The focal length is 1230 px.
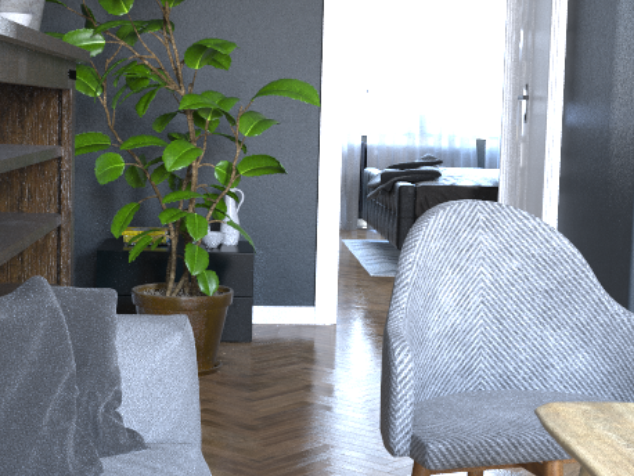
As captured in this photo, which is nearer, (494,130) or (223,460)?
(223,460)

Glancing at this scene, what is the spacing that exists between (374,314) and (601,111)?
1.60m

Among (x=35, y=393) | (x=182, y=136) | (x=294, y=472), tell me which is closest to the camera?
(x=35, y=393)

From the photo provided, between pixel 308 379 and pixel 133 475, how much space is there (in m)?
2.61

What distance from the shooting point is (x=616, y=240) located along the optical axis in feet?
16.0

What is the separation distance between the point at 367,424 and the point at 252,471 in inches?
25.0

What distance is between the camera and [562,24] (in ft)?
18.6

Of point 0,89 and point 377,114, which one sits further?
point 377,114

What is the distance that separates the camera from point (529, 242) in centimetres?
265

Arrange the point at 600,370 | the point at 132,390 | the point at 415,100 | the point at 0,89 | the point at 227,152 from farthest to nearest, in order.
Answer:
the point at 415,100 → the point at 227,152 → the point at 0,89 → the point at 600,370 → the point at 132,390

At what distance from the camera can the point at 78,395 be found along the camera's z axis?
190cm

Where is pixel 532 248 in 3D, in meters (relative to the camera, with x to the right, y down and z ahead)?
(0.47, 0.02, 2.65)

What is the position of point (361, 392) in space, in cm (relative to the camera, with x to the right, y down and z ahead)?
(16, 55, 437)

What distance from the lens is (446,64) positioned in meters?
10.2

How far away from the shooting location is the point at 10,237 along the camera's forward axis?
3469 millimetres

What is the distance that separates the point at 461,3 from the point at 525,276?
781 cm

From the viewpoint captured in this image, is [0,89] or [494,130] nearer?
[0,89]

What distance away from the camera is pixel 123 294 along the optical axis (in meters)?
5.17

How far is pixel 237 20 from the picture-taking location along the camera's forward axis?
5.60 m

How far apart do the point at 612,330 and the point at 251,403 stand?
1.84 m

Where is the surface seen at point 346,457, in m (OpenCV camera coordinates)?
(0.09, 0.63, 3.55)

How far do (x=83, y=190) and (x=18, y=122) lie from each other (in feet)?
4.71

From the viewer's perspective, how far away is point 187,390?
7.48ft
